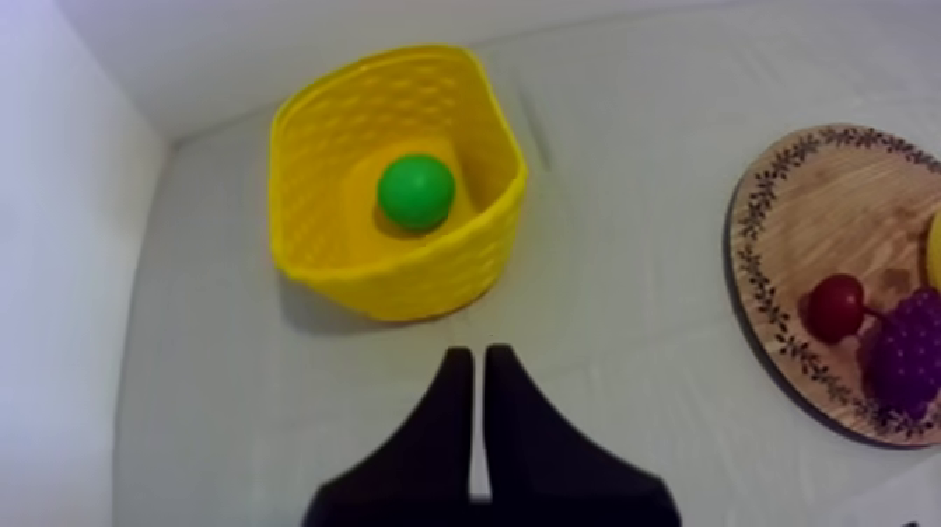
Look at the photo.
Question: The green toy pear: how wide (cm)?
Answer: Roughly 6.5 centimetres.

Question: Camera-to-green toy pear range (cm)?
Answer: Roughly 44.9 centimetres.

